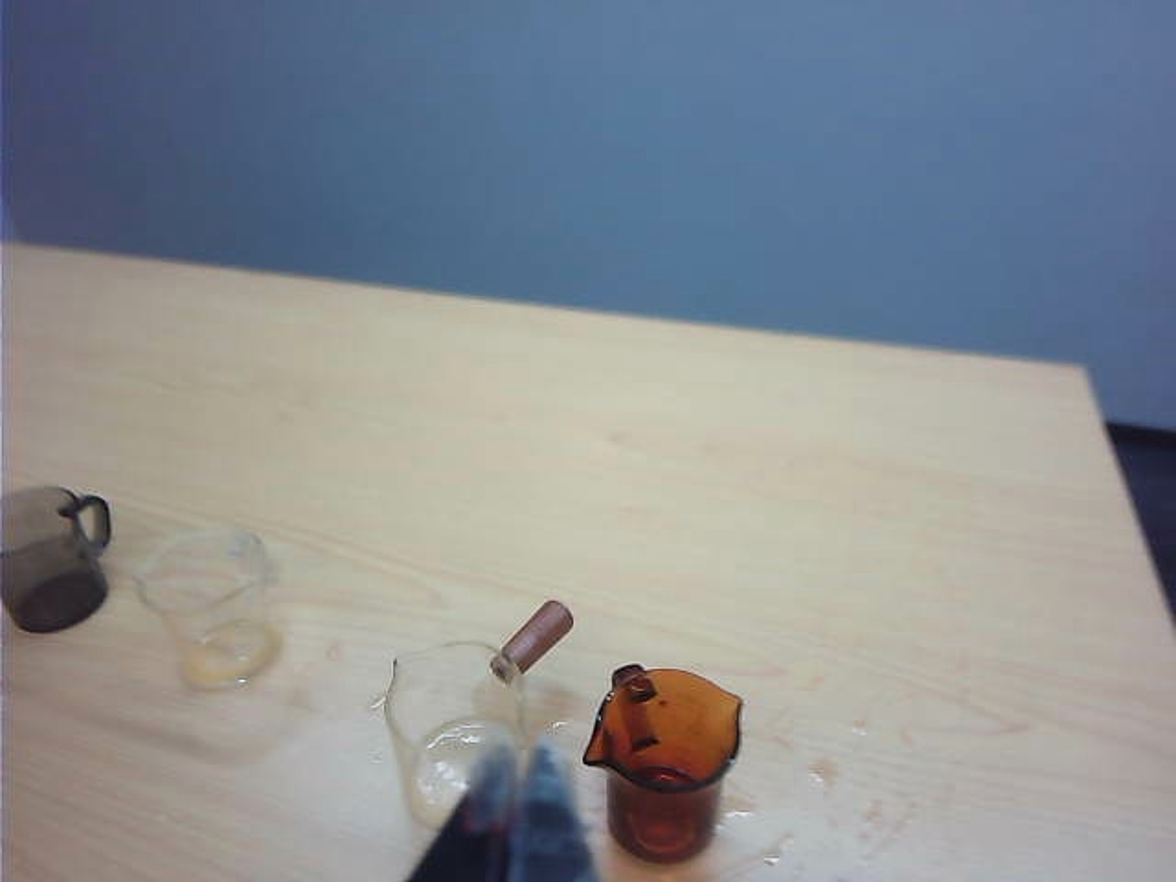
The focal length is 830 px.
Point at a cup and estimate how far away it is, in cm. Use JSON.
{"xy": [56, 528], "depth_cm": 47.3}
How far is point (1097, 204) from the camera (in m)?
0.866
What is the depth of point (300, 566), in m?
0.503
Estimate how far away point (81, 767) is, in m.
0.395
